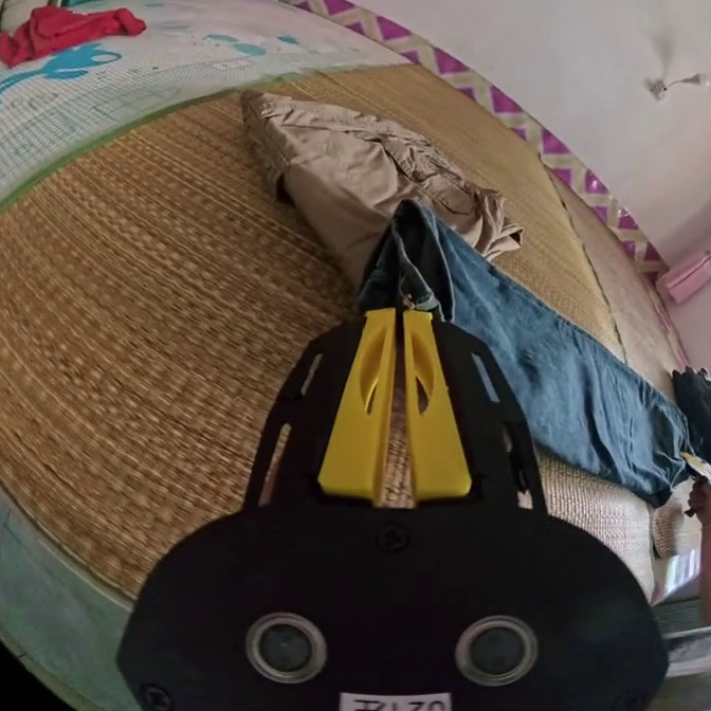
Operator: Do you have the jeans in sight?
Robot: yes
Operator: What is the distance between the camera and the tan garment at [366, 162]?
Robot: 0.429 meters
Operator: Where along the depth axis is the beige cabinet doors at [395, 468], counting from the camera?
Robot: I can't see the beige cabinet doors here.
